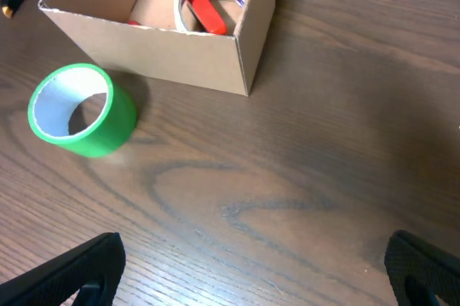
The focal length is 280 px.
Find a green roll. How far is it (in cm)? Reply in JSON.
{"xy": [80, 81], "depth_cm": 30.2}
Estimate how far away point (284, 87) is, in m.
0.314
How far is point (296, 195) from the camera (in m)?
0.277
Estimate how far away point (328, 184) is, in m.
0.277
